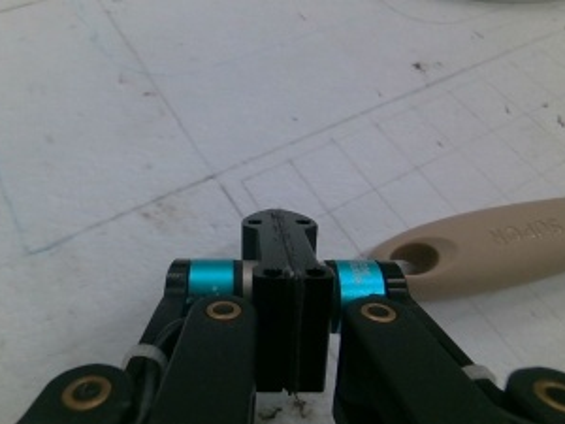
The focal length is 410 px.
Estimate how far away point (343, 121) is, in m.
0.158
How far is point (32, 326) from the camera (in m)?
0.114
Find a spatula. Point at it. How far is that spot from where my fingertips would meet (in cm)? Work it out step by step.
Where the fingertips would meet: at (270, 253), depth ≈ 11.4 cm
Spatula: at (515, 240), depth ≈ 11.4 cm
Forward = object depth - fingertip depth = 11.4 - 11.4 = 0.0 cm
Right of the fingertips ≈ 6.9 cm
Down from the fingertips ≈ -0.3 cm
Total distance = √(forward² + right² + down²) = √(0.0² + 6.9² + (-0.3)²) = 6.9 cm
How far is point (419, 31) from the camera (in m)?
0.190
